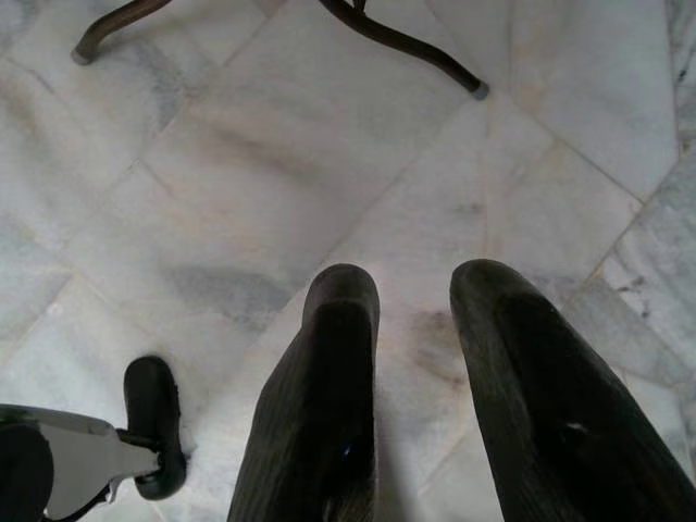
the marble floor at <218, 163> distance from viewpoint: 662 millimetres.
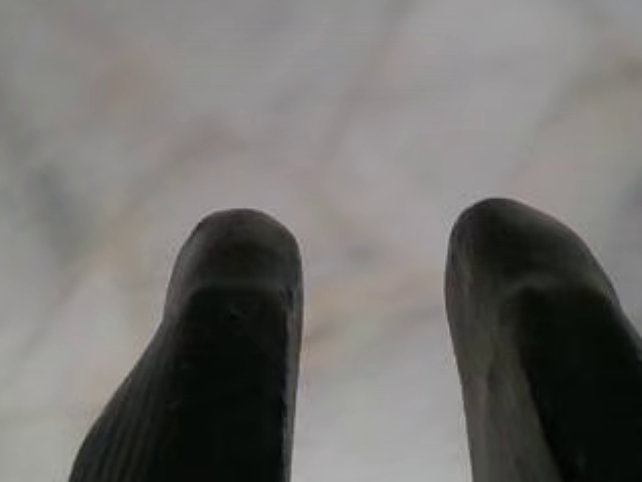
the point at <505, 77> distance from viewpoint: 727 millimetres.
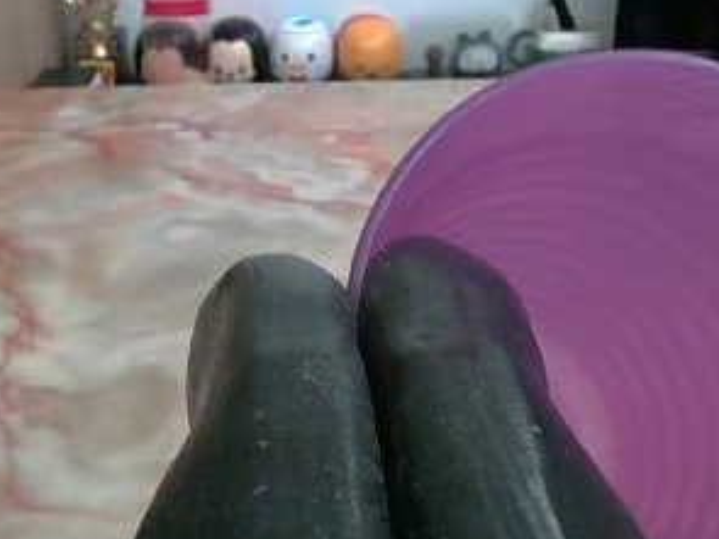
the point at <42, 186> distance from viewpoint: 657 millimetres.
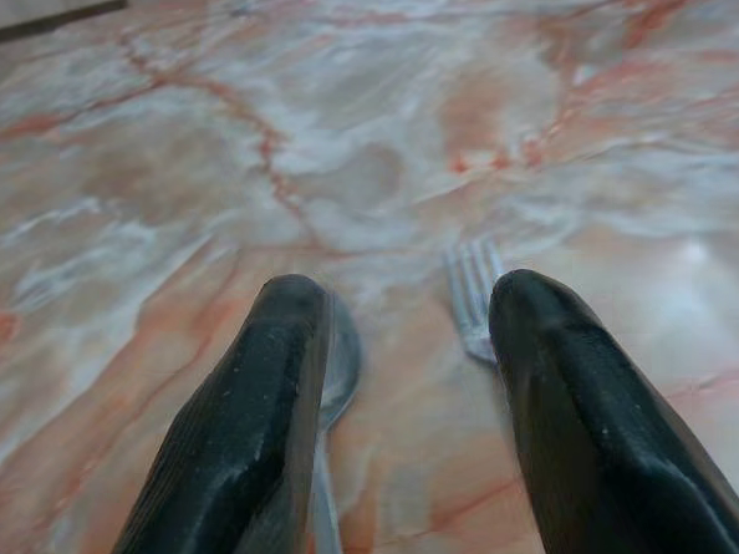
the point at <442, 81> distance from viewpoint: 361 millimetres.
